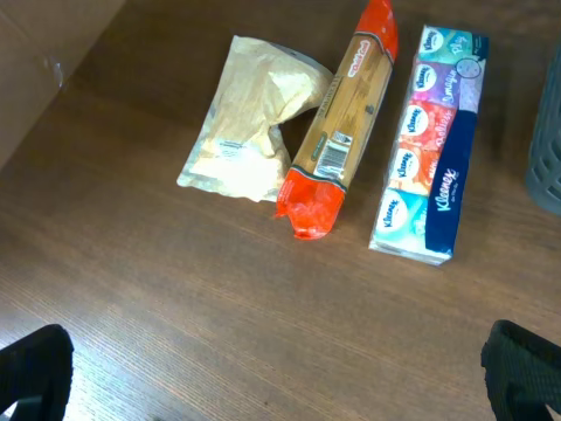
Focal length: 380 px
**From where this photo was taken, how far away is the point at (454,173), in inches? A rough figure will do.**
About 14 inches

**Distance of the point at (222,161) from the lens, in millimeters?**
About 449 millimeters

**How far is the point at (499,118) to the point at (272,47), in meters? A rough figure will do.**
About 0.29 meters

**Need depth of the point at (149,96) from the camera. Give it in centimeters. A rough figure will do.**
About 53 centimeters

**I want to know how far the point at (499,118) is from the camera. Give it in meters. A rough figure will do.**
About 0.43 meters

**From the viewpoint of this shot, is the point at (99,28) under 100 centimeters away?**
Yes

